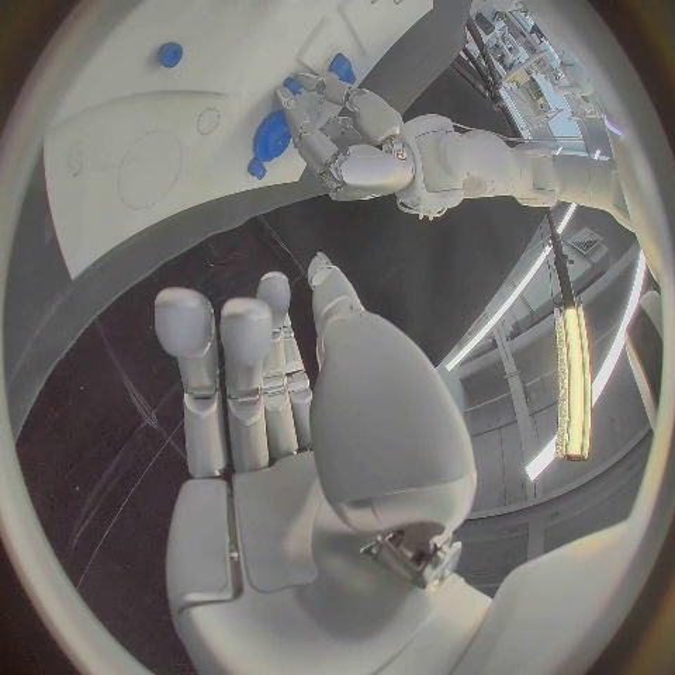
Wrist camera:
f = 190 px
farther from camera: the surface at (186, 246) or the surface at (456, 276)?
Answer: The surface at (456, 276).
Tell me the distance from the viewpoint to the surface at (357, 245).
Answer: 81.2 cm.
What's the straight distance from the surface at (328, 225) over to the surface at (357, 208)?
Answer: 14.0 cm.
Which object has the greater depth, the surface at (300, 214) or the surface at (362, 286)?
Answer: The surface at (362, 286).
